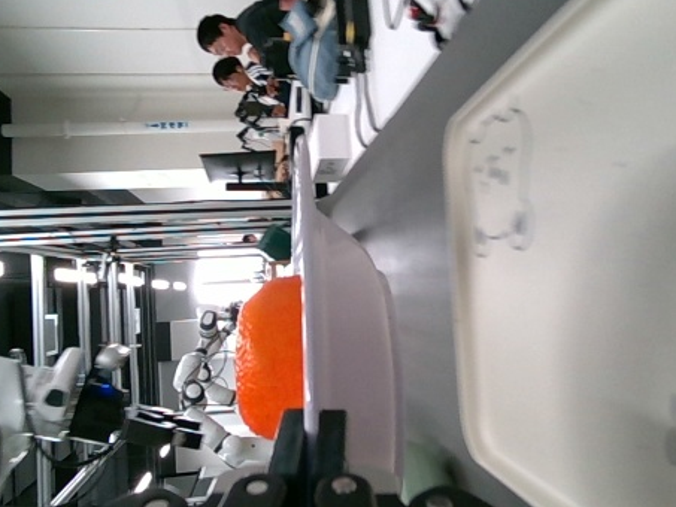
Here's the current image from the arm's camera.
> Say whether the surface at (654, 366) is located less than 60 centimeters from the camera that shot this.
yes
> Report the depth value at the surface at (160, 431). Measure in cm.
81 centimeters
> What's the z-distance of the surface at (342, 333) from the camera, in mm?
174 millimeters
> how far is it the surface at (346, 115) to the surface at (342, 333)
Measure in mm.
1022 millimeters
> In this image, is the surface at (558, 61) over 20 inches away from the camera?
no
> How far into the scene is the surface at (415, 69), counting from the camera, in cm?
65 centimeters
